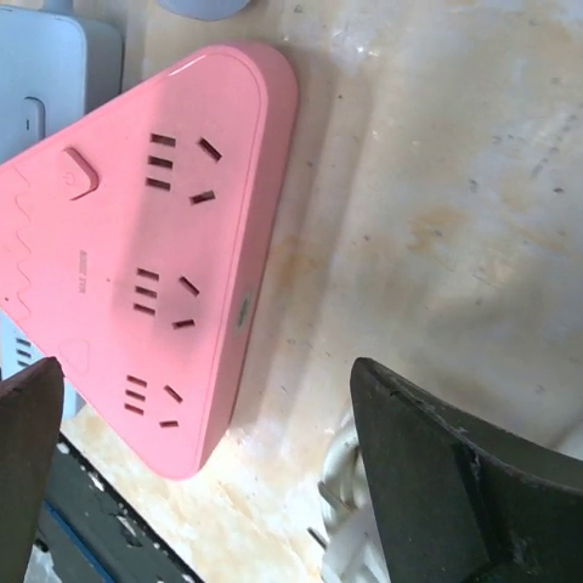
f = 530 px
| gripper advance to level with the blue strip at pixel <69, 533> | 0.02 metres |
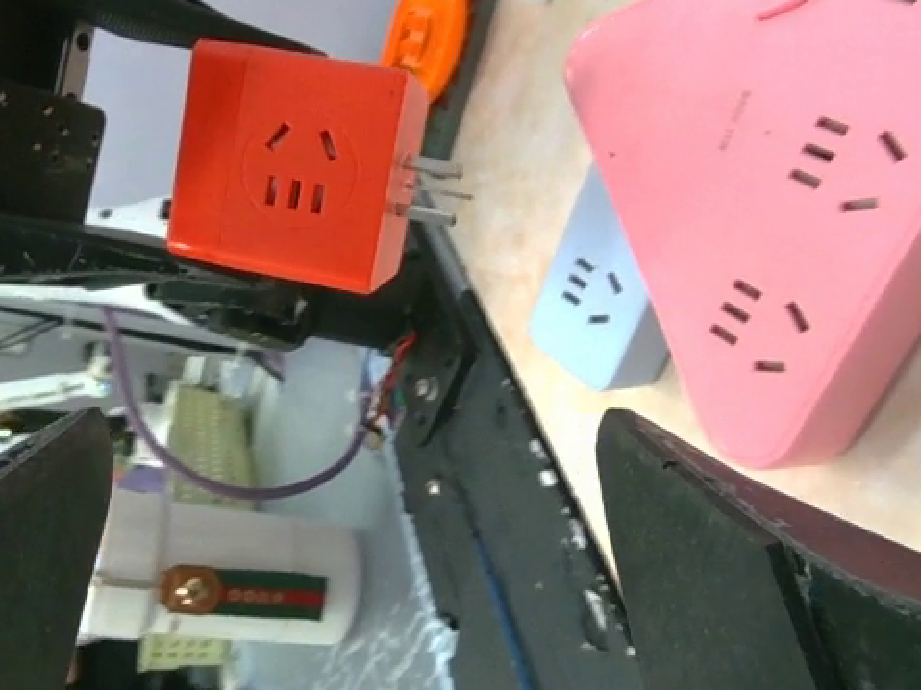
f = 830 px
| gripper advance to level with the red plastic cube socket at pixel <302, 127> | 0.09 metres |
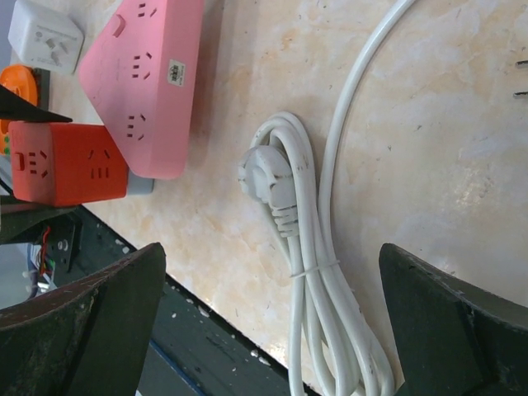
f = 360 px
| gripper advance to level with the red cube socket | 0.10 metres |
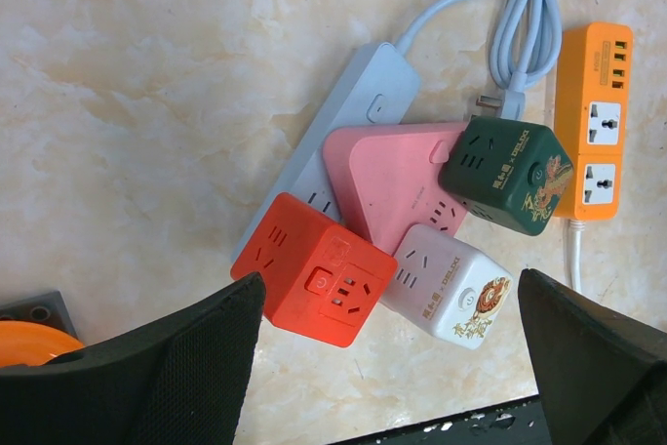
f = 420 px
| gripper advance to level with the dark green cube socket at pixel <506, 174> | 0.10 metres |
